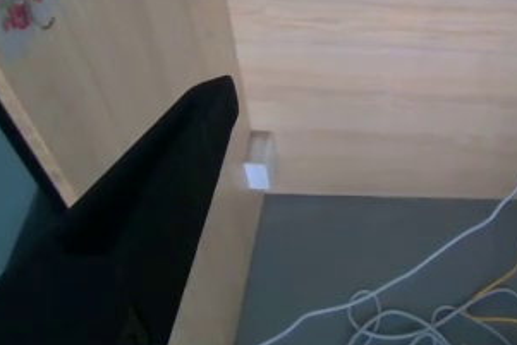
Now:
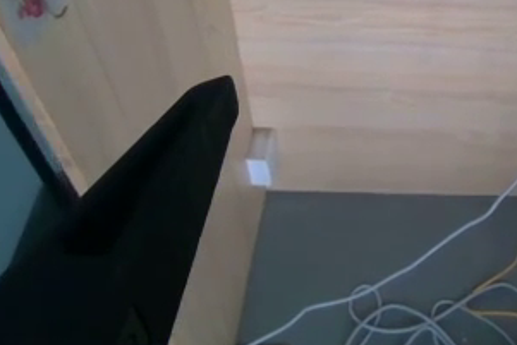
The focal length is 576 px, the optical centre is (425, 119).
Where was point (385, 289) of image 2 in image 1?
[385, 294]
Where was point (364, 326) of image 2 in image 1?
[364, 333]
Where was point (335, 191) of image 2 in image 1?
[335, 194]
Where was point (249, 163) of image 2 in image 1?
[247, 167]
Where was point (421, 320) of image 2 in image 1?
[421, 326]
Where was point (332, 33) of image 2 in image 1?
[331, 36]
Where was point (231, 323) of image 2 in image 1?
[228, 331]
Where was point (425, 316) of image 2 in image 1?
[425, 322]
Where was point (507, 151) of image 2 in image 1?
[508, 155]
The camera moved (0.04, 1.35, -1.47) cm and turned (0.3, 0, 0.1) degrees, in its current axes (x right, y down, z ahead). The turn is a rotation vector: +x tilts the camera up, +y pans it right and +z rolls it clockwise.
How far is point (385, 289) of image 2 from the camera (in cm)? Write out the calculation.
Match in image 1: (385, 294)
Lens distortion: small
Without the rotation = (385, 294) rotated by (-0.3, 0, -0.1) degrees = (385, 297)
Shift in y = 297 − 289 = 8 px, too small to triangulate
Depth ≈ 119.1 cm
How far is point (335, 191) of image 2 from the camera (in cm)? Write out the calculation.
Match in image 1: (335, 194)
Lens distortion: small
Without the rotation = (335, 194) rotated by (-0.3, 0, -0.1) degrees = (335, 197)
Shift in y = 197 − 191 = 6 px, too small to triangulate
Depth ≈ 132.4 cm
